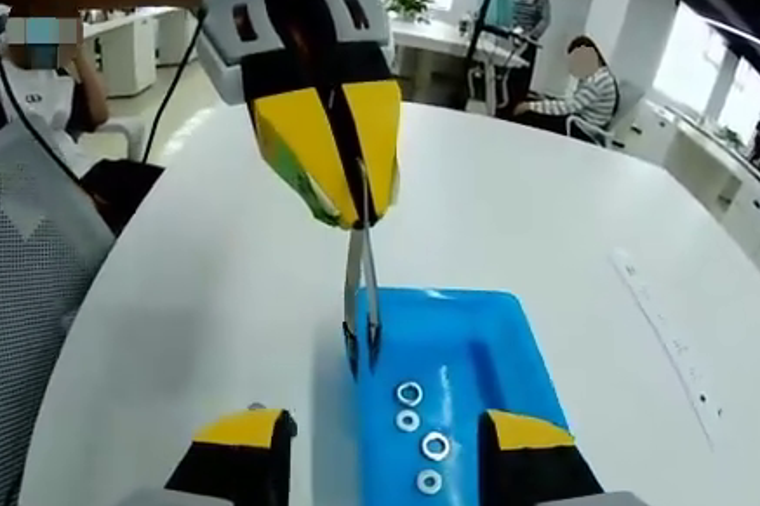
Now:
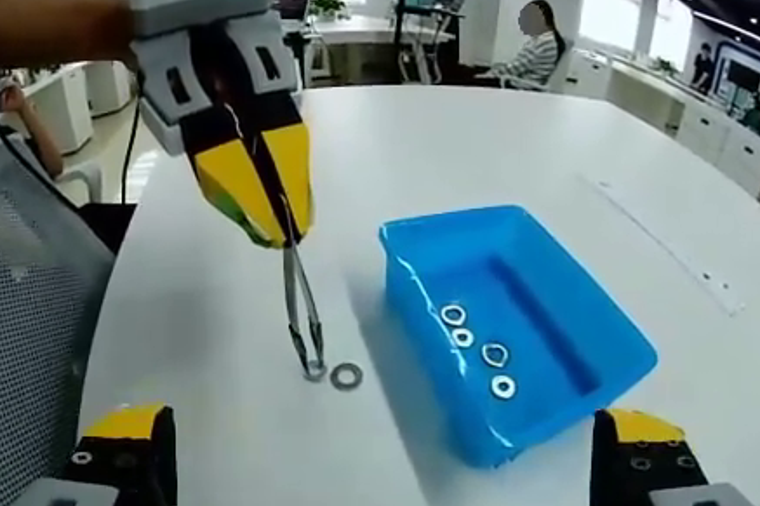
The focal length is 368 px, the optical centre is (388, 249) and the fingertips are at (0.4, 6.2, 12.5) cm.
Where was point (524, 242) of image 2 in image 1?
[507, 333]
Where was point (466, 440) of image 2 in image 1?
out of view
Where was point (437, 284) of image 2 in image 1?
[405, 357]
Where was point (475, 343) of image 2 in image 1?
[419, 429]
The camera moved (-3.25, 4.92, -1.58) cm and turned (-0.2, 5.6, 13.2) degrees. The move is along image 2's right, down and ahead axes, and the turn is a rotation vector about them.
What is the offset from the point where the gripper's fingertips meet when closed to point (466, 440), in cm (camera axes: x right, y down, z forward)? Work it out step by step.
Same point in image 1: out of view, so can't triangulate
Depth ≈ 17.2 cm
Right of the camera ≈ 4.1 cm
Down from the camera ≈ 10.1 cm
Offset = (right, down, depth) - fingertips = (4.1, 10.1, 17.2) - (0.4, 6.2, 12.5) = (3.7, 3.9, 4.7) cm
Between the fingers? no
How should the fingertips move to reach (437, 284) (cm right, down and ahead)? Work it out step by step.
Same point in image 1: (405, 357)
Lens distortion: small
Corrected for the turn = (405, 357) rotated by (0.2, -5.6, -13.2) degrees = (393, 353)
Parallax in y = 353 - 284 = 69 px
Pixels from centre = 353 - 249 = 104 px
Depth = (focal length × move down - pixels from centre × move ahead) / parallax = (368 × 4.92 - 104 × (-1.58)) / 69 = (1810.56 - (-164.32)) / 69 = 1974.88 / 69 = 28.6 cm
Right of the camera = (x - centre x) × depth / focal length = (437 - 388) × 28.6 / 368 = 3.8 cm
Down from the camera = (y - centre y) × depth / focal length = (284 - 249) × 28.6 / 368 = 2.7 cm
Offset = (right, down, depth) - fingertips = (3.8, 2.7, 28.6) - (0.4, 6.2, 12.5) = (3.4, -3.5, 16.1) cm
Between the fingers? no
